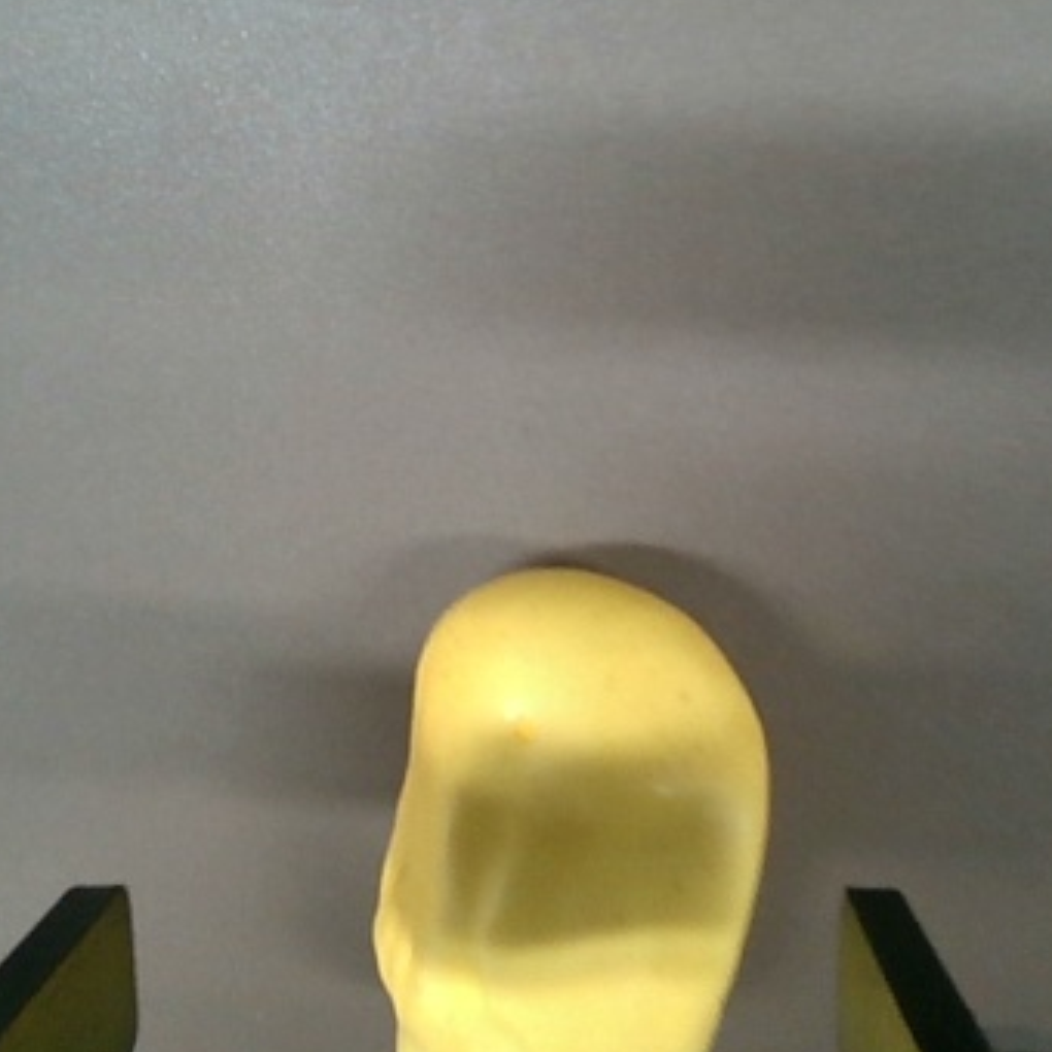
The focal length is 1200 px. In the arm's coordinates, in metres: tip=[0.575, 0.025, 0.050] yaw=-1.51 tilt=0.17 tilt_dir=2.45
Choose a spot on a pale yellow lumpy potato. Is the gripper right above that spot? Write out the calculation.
Pale yellow lumpy potato: pixel (570, 874)
Spot straight below the gripper: (487, 967)
Error right in the picture ≈ 0.012 m
Error up in the picture ≈ 0.015 m
Picture right, in the arm's axes = (cos(yaw), sin(yaw)) = (cos(-1.51), sin(-1.51)) = (0.061, -0.998)
Picture up, in the arm's axes = (-sin(yaw), cos(yaw)) = (0.998, 0.061)
Move = error right × picture right + error up × picture up = 0.012 × (0.061, -0.998) + 0.015 × (0.998, 0.061) = (0.016, -0.011) m
New position = tip + move = (0.575, 0.025) + (0.016, -0.011) = (0.591, 0.014) m
Distance to move = √(0.016² + (-0.011)²) = 0.019 m
Lined up (within 0.02 m)? 0.019 < 0.02, so yes
